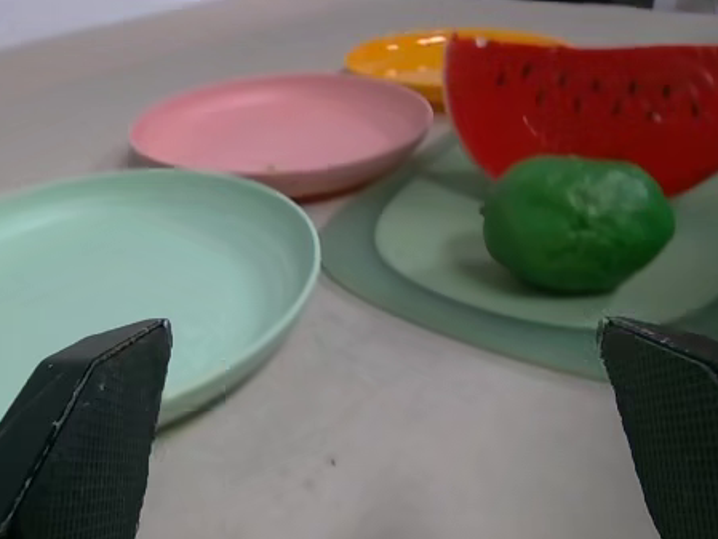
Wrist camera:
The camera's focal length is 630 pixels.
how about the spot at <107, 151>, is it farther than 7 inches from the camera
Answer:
Yes
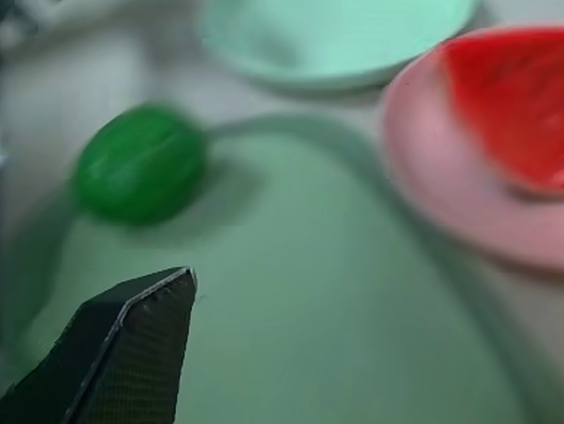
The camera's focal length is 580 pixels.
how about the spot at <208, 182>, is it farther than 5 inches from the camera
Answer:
Yes
